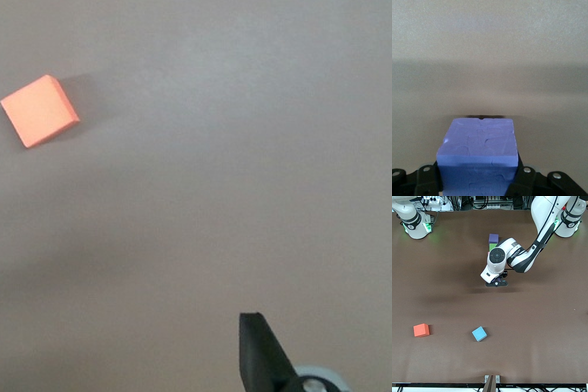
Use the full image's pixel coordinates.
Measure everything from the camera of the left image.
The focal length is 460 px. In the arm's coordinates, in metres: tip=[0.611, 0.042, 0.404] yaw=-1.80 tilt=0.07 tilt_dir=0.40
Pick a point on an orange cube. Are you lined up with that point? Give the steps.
Orange cube: pixel (38, 110)
Where the gripper would land: (139, 181)
Offset right in the image ≈ -0.108 m
Offset up in the image ≈ 0.088 m
Image right, in the arm's axes = (cos(yaw), sin(yaw)) = (cos(-1.80), sin(-1.80)) = (-0.227, -0.974)
Image up, in the arm's axes = (-sin(yaw), cos(yaw)) = (0.974, -0.227)
Move = offset right · image right + offset up · image up = -0.108 · (-0.227, -0.974) + 0.088 · (0.974, -0.227) = (0.110, 0.085) m
Target = tip + move = (0.611, 0.042) + (0.110, 0.085) = (0.721, 0.127) m
Length of the move = √(0.110² + 0.085²) = 0.139 m
Lined up (within 0.02 m)? 0.139 ≥ 0.02, so no
